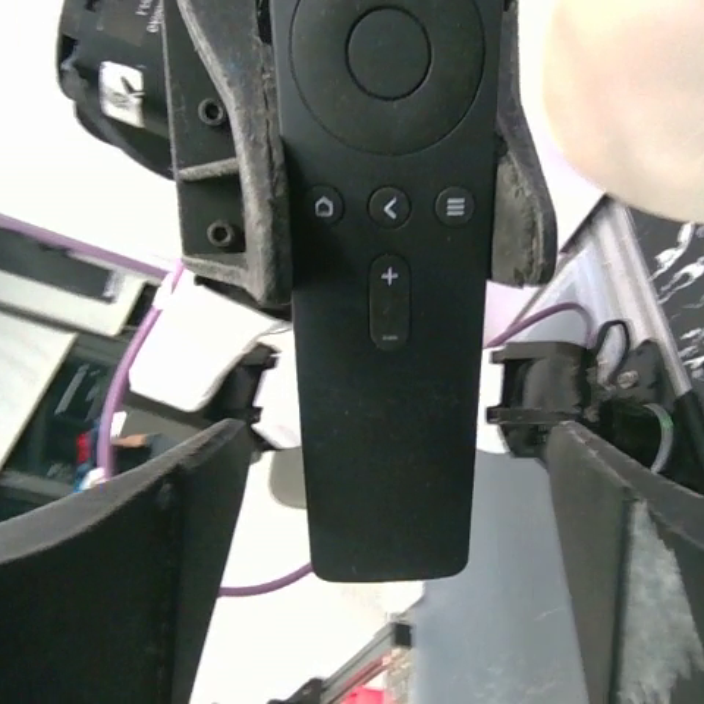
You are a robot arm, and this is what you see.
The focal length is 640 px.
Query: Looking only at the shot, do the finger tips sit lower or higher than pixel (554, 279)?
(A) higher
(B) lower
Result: (B) lower
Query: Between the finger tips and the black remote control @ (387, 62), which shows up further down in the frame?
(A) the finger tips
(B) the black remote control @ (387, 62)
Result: (A) the finger tips
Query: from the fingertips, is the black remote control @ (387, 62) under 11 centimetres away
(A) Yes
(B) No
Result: (A) Yes
